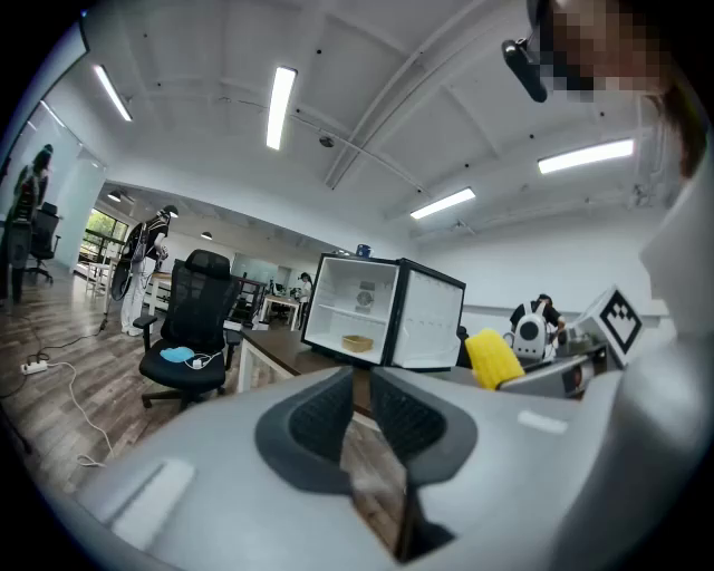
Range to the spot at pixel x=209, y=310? 38.7 inches.
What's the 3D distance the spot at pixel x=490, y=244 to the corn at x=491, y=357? 150.4 inches.
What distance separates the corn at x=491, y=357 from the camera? 5.6 inches.
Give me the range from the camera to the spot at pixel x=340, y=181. 125.4 inches.
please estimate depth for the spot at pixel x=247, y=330 31.0 inches.
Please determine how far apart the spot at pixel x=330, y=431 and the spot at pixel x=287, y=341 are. 33.3 inches.
